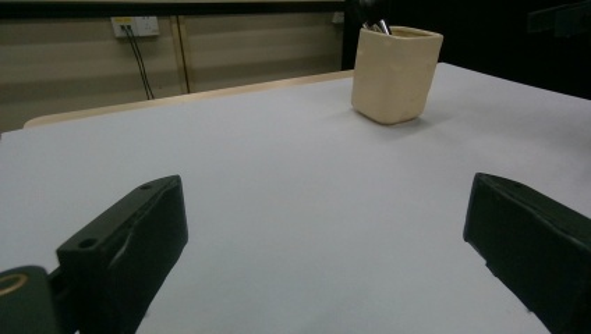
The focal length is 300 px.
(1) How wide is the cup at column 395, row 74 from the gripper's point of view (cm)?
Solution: about 9.8 centimetres
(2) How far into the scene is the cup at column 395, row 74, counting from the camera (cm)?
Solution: about 35.3 centimetres
